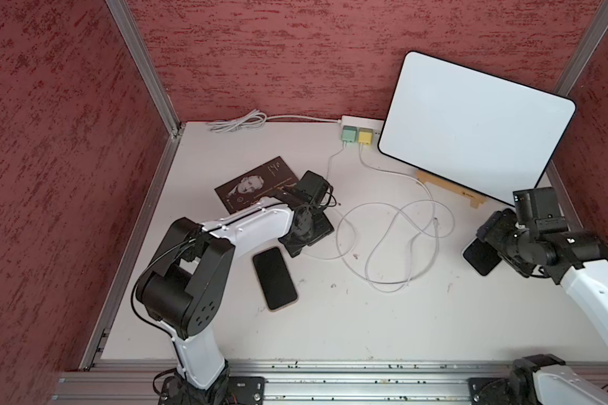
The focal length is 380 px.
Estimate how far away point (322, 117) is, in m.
1.246
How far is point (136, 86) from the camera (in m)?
1.058
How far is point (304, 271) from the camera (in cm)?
91.5
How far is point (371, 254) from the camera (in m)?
0.948
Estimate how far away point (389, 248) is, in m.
0.959
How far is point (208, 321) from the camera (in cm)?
50.8
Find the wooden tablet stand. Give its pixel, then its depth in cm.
(477, 199), 101.1 cm
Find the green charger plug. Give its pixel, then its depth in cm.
(349, 133), 118.2 cm
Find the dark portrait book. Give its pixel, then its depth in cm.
(274, 176), 108.9 cm
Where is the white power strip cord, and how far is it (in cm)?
(252, 119), 122.0 cm
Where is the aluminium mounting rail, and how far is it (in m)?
(152, 393), 0.742 m
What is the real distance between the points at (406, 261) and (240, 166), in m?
0.537
